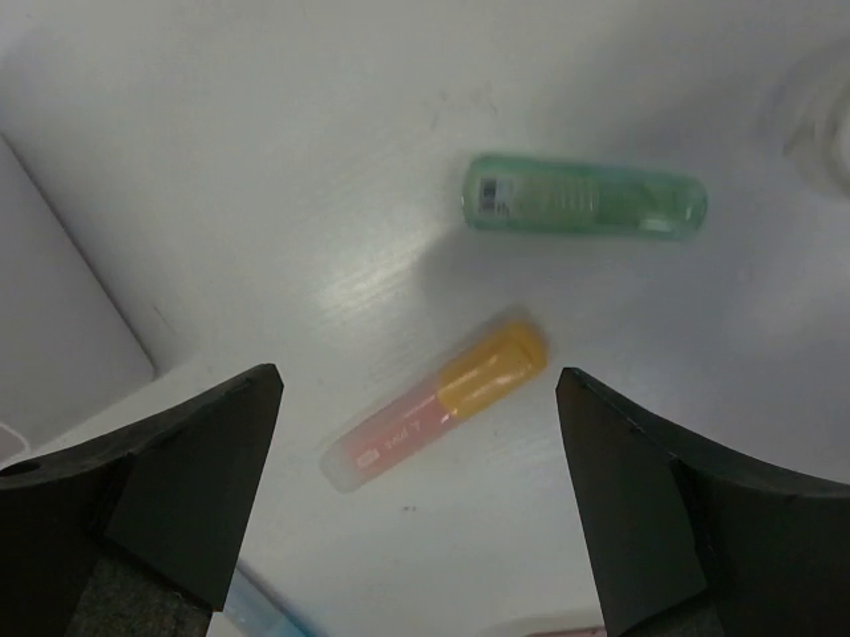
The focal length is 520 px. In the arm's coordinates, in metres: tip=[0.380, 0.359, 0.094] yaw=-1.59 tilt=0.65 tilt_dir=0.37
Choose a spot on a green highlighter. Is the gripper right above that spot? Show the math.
Green highlighter: at (511, 193)
Going straight down, the gripper lands at: (473, 314)
Offset right in the picture ≈ 0.016 m
Offset up in the picture ≈ 0.050 m
Picture right, in the arm's axes = (cos(yaw), sin(yaw)) = (cos(-1.59), sin(-1.59)) = (-0.019, -1.000)
Picture up, in the arm's axes = (-sin(yaw), cos(yaw)) = (1.000, -0.019)
Move = offset right × picture right + offset up × picture up = 0.016 × (-0.019, -1.000) + 0.050 × (1.000, -0.019) = (0.050, -0.017) m
New position = tip + move = (0.380, 0.359) + (0.050, -0.017) = (0.430, 0.342) m
Distance to move = √(0.050² + (-0.017)²) = 0.053 m
Lined up (within 0.02 m)? 0.053 ≥ 0.02, so no
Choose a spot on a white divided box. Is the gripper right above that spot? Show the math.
White divided box: at (72, 357)
Going straight down, the gripper lands at: (473, 314)
Offset right in the picture ≈ -0.166 m
Offset up in the picture ≈ -0.020 m
Picture right, in the arm's axes = (cos(yaw), sin(yaw)) = (cos(-1.59), sin(-1.59)) = (-0.019, -1.000)
Picture up, in the arm's axes = (-sin(yaw), cos(yaw)) = (1.000, -0.019)
Move = offset right × picture right + offset up × picture up = -0.166 × (-0.019, -1.000) + (-0.020) × (1.000, -0.019) = (-0.017, 0.166) m
New position = tip + move = (0.380, 0.359) + (-0.017, 0.166) = (0.363, 0.525) m
Distance to move = √((-0.017)² + 0.166²) = 0.167 m
Lined up (within 0.02 m)? 0.167 ≥ 0.02, so no
